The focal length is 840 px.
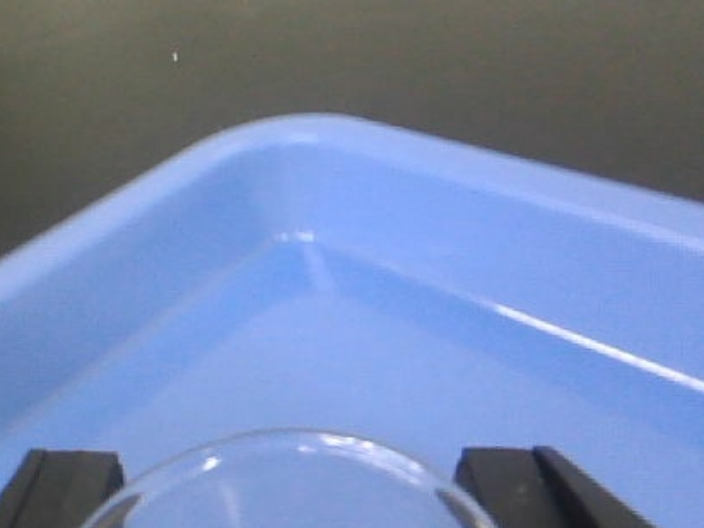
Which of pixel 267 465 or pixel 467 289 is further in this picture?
pixel 467 289

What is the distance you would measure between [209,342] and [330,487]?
0.123m

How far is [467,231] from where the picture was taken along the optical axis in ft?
0.710

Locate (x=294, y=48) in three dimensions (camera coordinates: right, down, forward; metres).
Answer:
(-0.028, -0.104, 0.409)

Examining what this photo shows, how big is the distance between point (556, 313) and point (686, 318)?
1.17 inches

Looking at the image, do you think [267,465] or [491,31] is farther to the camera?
[491,31]

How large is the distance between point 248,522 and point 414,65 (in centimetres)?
29.4

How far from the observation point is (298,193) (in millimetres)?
242

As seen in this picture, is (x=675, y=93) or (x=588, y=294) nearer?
(x=588, y=294)

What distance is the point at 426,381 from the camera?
0.691 feet

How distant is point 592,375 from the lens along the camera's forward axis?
20.0cm

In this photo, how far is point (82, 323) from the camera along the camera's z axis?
0.683 feet

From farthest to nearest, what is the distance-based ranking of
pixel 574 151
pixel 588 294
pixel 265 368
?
pixel 574 151 > pixel 265 368 > pixel 588 294

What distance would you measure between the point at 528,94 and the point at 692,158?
0.073 metres

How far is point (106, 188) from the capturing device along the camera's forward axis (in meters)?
0.315

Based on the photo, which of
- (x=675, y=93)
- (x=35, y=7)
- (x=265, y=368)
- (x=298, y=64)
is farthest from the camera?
(x=35, y=7)

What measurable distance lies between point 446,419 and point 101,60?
1.010 feet

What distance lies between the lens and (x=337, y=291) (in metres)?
0.239

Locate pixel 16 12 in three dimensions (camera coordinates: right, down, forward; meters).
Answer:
(-0.206, -0.155, 0.513)

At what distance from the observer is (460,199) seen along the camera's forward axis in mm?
218

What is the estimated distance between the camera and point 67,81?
0.410 m

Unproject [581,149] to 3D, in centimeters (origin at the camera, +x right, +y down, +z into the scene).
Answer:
(7.9, -3.9, 30.0)

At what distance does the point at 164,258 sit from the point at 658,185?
157mm
